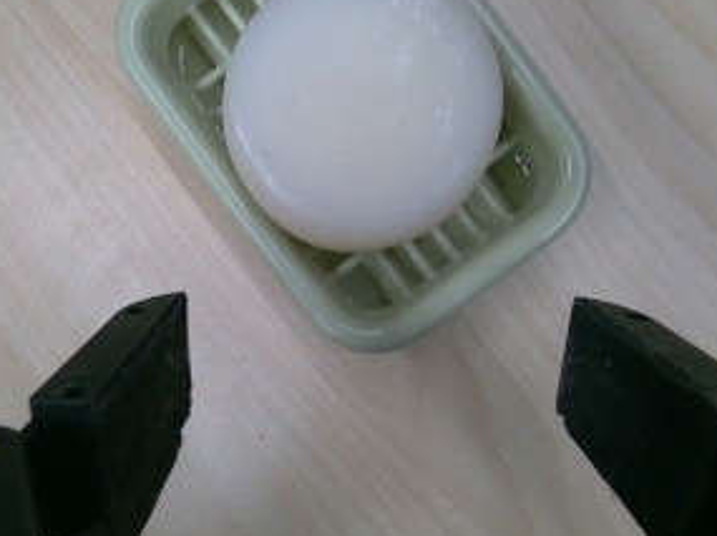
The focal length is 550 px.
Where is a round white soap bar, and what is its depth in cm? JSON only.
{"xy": [363, 99], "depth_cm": 12.2}
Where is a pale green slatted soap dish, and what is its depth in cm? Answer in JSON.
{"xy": [376, 295], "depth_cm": 16.6}
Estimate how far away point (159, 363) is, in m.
0.082
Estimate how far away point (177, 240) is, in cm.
18.1
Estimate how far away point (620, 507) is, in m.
0.175
